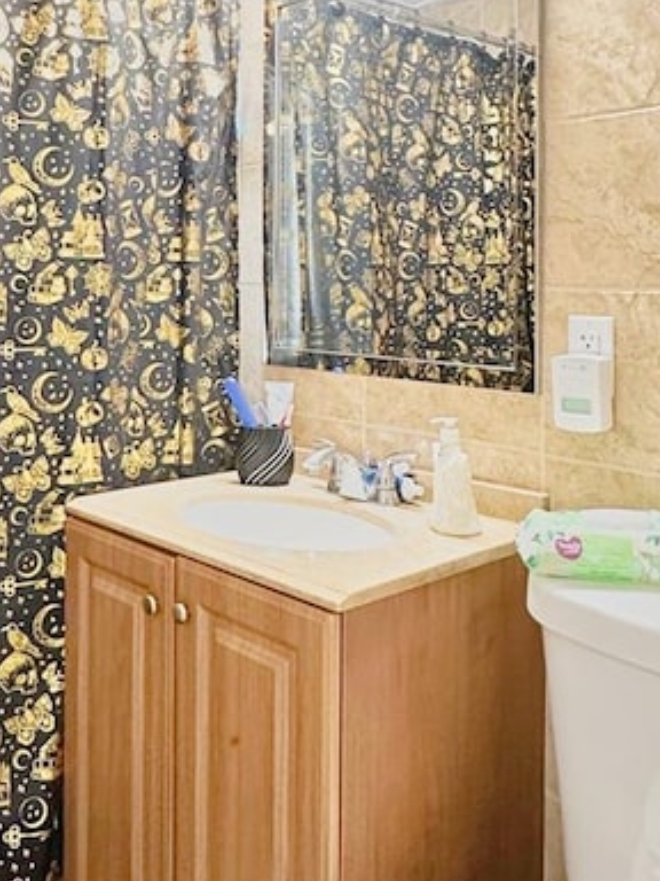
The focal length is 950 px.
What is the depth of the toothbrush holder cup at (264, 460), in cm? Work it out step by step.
Edge pixels: (264, 425), (264, 488)
Actual size ~ 11.9 cm
Size in the image = 488 - 425 = 63 px
Distance = focal length * actual size / size in the image = 950 * 11.9 / 63 = 179.4 cm
